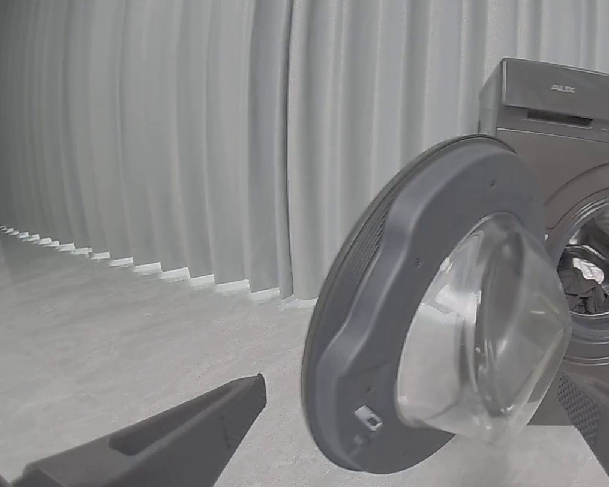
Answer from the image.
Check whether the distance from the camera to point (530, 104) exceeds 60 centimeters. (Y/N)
N
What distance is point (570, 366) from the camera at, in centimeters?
Around 50.0 centimeters.
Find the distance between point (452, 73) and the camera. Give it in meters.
Close to 0.834 meters.
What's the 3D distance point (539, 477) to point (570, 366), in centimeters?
Best guess: 27.5 centimeters.
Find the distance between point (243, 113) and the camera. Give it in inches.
Close to 45.0 inches.
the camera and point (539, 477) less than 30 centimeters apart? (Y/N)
N
